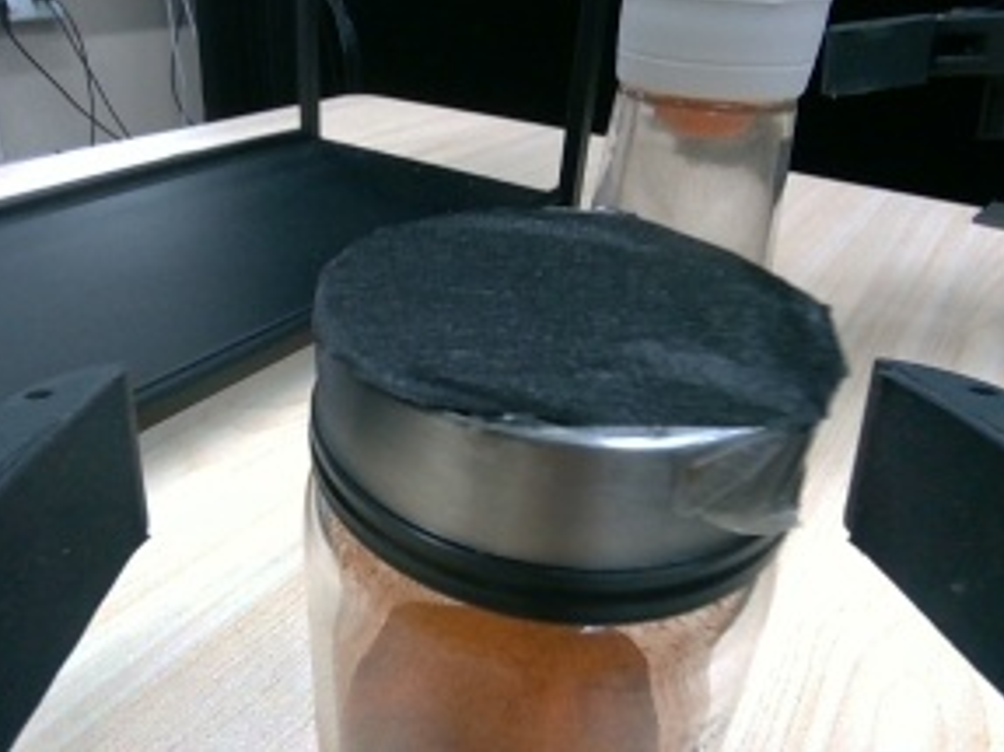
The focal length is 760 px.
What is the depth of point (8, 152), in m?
1.53
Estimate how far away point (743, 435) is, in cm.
6.4
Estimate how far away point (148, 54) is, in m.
1.72
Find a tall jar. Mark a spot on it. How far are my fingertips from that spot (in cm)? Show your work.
Where the fingertips would meet: at (498, 384), depth: about 11.4 cm
Tall jar: at (725, 8), depth: about 20.1 cm
Ahead = object depth - fingertip depth = 20.1 - 11.4 = 8.7 cm
Right of the fingertips: about 6.8 cm
Down from the fingertips: about -9.4 cm
Total distance = sqrt(ahead^2 + right^2 + down^2) = sqrt(8.7^2 + 6.8^2 + (-9.4)^2) = 14.5 cm
